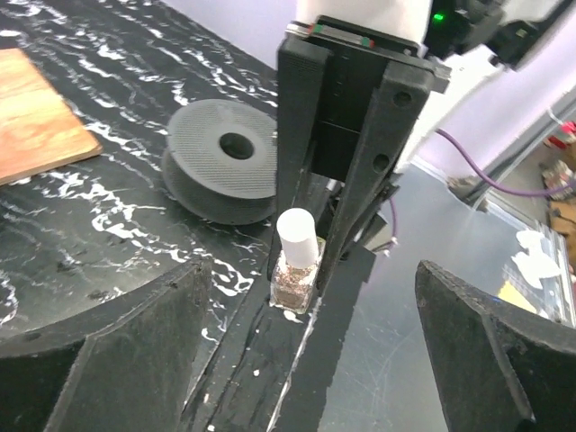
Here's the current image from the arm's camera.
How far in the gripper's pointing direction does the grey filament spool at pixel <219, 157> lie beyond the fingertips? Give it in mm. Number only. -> 338
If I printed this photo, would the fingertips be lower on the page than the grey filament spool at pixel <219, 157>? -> yes
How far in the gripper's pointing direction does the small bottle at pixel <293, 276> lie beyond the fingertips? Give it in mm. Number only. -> 16
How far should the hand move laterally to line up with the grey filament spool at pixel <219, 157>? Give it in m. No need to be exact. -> left by 0.14
